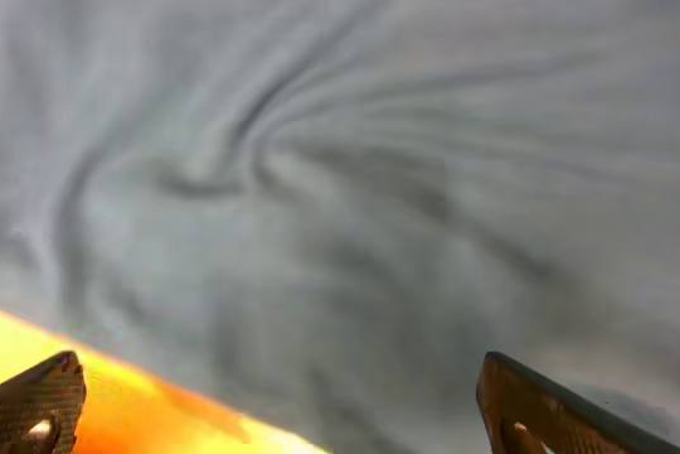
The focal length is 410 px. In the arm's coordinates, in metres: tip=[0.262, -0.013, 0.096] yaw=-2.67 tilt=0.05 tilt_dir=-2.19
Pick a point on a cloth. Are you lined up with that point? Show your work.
Cloth: at (306, 196)
Spot straight below the gripper: (272, 201)
Error right in the image ≈ 0.016 m
Error up in the image ≈ 0.003 m
Image right, in the arm's axes = (cos(yaw), sin(yaw)) = (cos(-2.67), sin(-2.67)) = (-0.891, -0.454)
Image up, in the arm's axes = (-sin(yaw), cos(yaw)) = (0.454, -0.891)
Move = error right × image right + error up × image up = 0.016 × (-0.891, -0.454) + 0.003 × (0.454, -0.891) = (-0.013, -0.010) m
Target = tip + move = (0.262, -0.013) + (-0.013, -0.010) = (0.249, -0.023) m
Distance to move = √((-0.013)² + (-0.010)²) = 0.016 m
Lined up (within 0.02 m)? 0.016 < 0.02, so yes
